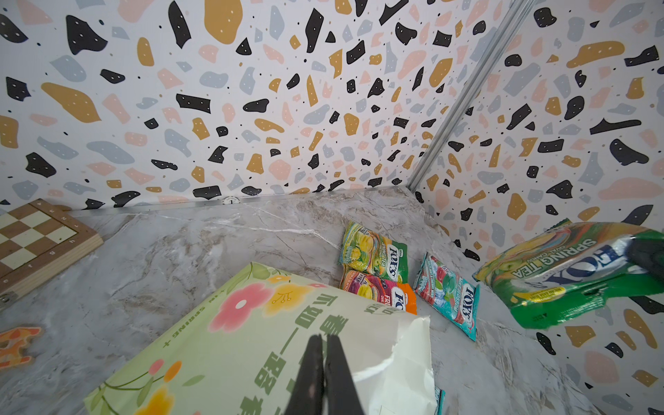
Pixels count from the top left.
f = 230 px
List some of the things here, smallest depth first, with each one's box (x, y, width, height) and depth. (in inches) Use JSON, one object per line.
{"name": "teal candy bag", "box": [414, 252, 66, 89], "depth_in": 19.8}
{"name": "yellow green candy bag", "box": [339, 221, 69, 62], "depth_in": 20.1}

